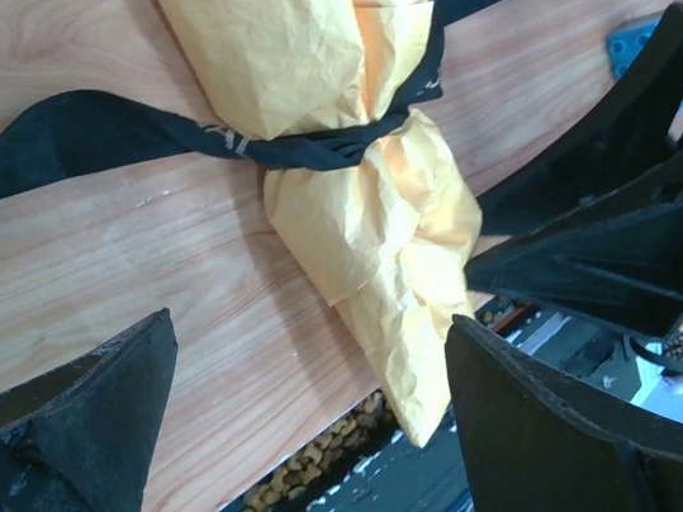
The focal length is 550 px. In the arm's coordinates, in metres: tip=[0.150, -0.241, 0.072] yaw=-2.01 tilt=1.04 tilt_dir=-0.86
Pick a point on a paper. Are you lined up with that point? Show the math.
Paper: pixel (299, 25)
Going straight down, the gripper lands at: (208, 310)
Error right in the picture ≈ 0.003 m
Error up in the picture ≈ 0.088 m
Picture right, in the arm's axes = (cos(yaw), sin(yaw)) = (cos(-2.01), sin(-2.01)) = (-0.425, -0.905)
Picture up, in the arm's axes = (-sin(yaw), cos(yaw)) = (0.905, -0.425)
Move = error right × picture right + error up × picture up = 0.003 × (-0.425, -0.905) + 0.088 × (0.905, -0.425) = (0.078, -0.040) m
Goal = tip + move = (0.150, -0.241) + (0.078, -0.040) = (0.228, -0.281) m
Distance to move = √(0.078² + (-0.040)²) = 0.088 m
Lined up (within 0.02 m)? 0.088 ≥ 0.02, so no
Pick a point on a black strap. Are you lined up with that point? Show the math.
Black strap: pixel (86, 131)
Going straight down, the gripper lands at: (208, 310)
Error right in the picture ≈ -0.046 m
Error up in the picture ≈ 0.058 m
Picture right, in the arm's axes = (cos(yaw), sin(yaw)) = (cos(-2.01), sin(-2.01)) = (-0.425, -0.905)
Picture up, in the arm's axes = (-sin(yaw), cos(yaw)) = (0.905, -0.425)
Move = error right × picture right + error up × picture up = -0.046 × (-0.425, -0.905) + 0.058 × (0.905, -0.425) = (0.072, 0.017) m
Goal = tip + move = (0.150, -0.241) + (0.072, 0.017) = (0.222, -0.224) m
Distance to move = √(0.072² + 0.017²) = 0.074 m
Lined up (within 0.02 m)? 0.074 ≥ 0.02, so no
